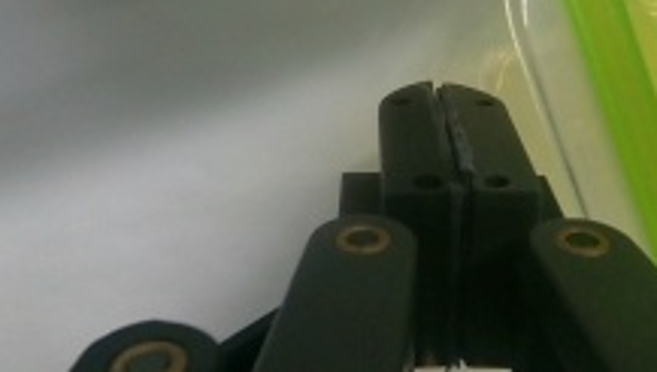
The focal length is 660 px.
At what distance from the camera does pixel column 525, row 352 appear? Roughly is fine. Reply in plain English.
8 centimeters.
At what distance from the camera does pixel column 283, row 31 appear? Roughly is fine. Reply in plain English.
12 centimeters.
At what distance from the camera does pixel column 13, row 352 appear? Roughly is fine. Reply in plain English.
11 centimeters.
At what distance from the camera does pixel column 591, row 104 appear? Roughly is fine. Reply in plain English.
14 centimeters.
